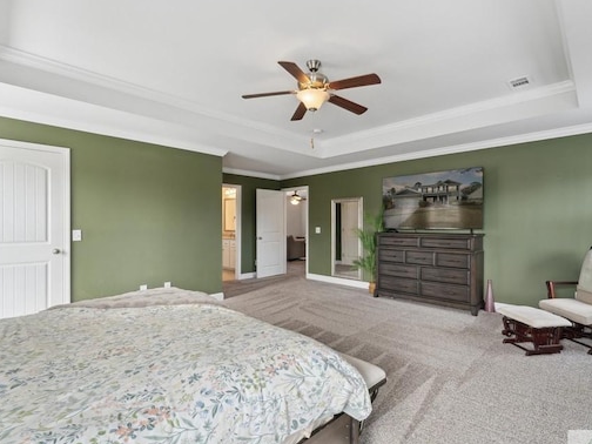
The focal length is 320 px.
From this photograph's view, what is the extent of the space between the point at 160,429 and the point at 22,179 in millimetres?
3788

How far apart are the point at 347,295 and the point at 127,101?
4.18m

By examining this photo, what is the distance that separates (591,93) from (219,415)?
3875 mm

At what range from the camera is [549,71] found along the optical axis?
282 cm

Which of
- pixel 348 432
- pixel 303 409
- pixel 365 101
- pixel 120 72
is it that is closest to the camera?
pixel 303 409

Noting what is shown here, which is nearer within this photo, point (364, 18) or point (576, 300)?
point (364, 18)

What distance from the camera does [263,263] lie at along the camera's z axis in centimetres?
731

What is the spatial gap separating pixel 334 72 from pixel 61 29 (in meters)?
2.14

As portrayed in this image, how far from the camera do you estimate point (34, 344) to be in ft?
5.08

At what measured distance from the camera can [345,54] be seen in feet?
8.78

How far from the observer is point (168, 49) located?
2.69 m

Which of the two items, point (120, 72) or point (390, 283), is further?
point (390, 283)

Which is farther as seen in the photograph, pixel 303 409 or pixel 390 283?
pixel 390 283

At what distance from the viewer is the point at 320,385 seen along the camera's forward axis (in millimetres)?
1391

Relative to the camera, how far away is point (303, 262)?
9908 mm

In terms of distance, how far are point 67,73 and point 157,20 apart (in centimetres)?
132

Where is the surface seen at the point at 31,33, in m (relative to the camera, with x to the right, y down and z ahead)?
(-1.97, -1.41, 2.51)

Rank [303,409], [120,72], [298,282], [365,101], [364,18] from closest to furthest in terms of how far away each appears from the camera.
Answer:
[303,409] < [364,18] < [120,72] < [365,101] < [298,282]

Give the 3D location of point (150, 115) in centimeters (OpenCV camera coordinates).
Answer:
(-158, -117, 360)

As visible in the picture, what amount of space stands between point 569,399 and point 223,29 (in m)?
3.70

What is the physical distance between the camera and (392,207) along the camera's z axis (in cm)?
546

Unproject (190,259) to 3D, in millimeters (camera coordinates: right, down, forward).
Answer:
(-1594, 575, 4919)

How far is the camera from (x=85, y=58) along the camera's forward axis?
9.30 feet
